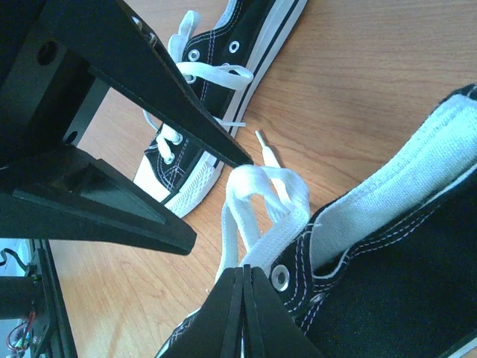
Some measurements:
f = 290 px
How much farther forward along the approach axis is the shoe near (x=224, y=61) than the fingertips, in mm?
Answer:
168 millimetres
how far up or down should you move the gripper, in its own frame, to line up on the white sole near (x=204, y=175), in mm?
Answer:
27 millimetres down
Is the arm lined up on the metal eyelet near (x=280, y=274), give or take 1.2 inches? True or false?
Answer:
true
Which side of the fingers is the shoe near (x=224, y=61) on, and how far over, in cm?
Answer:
1.5 centimetres to the left
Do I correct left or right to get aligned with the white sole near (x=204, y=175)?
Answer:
left
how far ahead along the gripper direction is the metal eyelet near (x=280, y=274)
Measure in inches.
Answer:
0.5 inches
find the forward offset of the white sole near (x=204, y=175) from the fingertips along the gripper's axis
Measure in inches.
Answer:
5.5 inches
